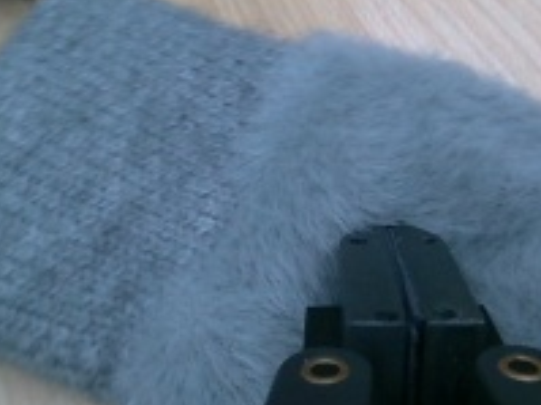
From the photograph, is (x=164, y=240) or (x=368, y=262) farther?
(x=164, y=240)

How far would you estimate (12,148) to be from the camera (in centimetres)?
12.1

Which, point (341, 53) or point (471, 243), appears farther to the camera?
point (341, 53)

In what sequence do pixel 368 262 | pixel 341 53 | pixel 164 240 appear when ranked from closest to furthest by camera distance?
pixel 368 262 < pixel 164 240 < pixel 341 53

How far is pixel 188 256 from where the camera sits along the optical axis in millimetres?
110

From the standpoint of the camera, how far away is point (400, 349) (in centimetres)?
7.5

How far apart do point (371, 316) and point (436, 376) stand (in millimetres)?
11

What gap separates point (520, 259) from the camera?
10.0cm

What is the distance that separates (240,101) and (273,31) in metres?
0.035

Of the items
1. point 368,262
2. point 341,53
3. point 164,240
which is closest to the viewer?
point 368,262

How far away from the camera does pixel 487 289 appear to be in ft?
0.324

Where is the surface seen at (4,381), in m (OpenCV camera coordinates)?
(-0.054, 0.037, 0.125)

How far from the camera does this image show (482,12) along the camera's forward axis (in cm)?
15.0

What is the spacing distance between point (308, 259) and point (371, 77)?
0.156 ft

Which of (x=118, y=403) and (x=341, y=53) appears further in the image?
(x=341, y=53)

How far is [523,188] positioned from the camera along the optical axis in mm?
106

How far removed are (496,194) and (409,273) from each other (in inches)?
1.22

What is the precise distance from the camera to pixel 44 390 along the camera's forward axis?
12.2cm

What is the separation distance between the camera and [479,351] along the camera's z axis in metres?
0.074

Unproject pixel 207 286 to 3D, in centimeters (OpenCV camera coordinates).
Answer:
(-1.1, 1.5, 10.5)

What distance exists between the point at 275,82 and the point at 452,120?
0.133ft

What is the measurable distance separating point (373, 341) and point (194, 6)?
11.9 cm

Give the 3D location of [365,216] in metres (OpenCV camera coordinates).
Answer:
(0.018, 0.003, 0.110)
